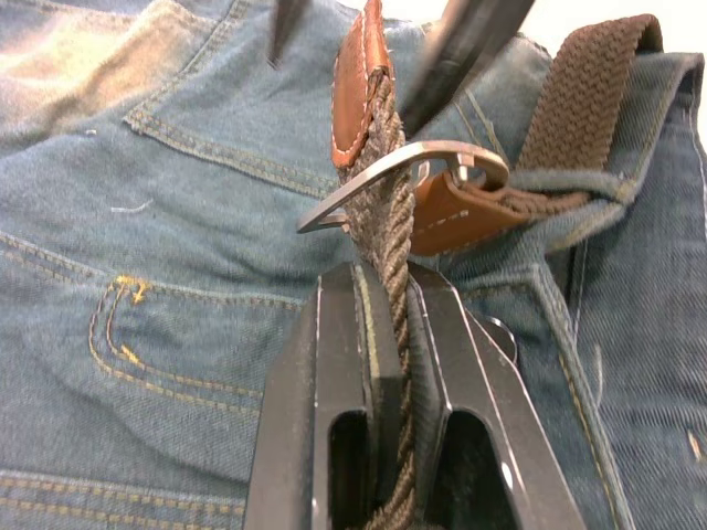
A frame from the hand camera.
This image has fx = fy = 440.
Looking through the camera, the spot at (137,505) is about 106 mm away.
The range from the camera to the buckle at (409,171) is 83 mm.
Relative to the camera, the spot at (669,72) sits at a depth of 136 mm.
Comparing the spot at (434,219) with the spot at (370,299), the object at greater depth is the spot at (434,219).
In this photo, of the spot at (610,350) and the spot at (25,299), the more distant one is the spot at (25,299).
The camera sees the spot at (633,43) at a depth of 139 mm.
